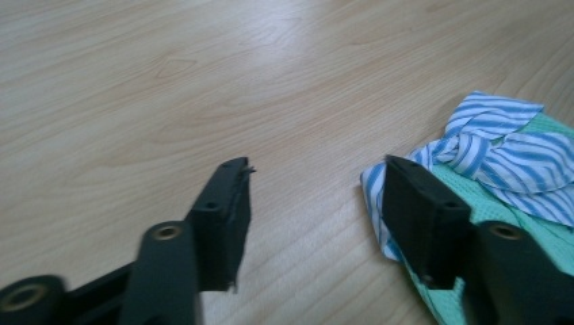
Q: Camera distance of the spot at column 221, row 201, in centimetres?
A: It's roughly 7.5 cm from the lens.
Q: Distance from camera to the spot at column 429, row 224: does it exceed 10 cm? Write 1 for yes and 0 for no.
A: 0
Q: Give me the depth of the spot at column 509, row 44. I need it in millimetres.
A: About 247 mm.
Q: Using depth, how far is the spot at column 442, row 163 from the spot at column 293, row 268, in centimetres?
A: The distance is about 10.6 cm.
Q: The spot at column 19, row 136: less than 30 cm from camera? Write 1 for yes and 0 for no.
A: 1
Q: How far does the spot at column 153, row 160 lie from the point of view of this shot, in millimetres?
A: I'd estimate 177 mm.
